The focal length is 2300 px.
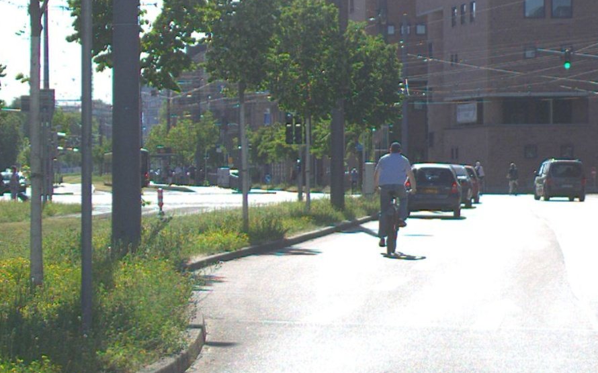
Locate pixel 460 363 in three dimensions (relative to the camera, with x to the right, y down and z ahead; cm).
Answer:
(116, 126, 1655)

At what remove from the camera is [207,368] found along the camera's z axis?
52.9ft

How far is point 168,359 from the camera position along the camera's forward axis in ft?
50.0

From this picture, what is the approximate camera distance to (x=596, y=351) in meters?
18.4

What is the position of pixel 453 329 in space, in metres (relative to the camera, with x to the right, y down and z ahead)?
(1.38, 1.26, 20.49)

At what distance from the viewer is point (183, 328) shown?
1603 centimetres

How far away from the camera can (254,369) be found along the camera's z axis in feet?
53.2

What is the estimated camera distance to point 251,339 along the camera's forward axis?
1895 centimetres

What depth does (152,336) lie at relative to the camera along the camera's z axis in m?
15.2

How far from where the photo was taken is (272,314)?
71.2 feet

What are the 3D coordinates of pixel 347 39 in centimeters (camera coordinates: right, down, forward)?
(120, -364, 5725)

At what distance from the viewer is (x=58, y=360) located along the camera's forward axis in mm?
14043
